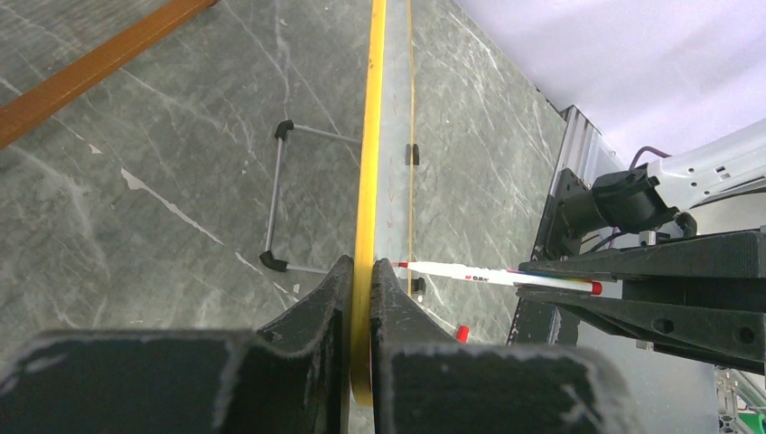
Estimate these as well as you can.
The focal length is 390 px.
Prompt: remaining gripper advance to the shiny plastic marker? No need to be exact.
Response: About 0.05 m.

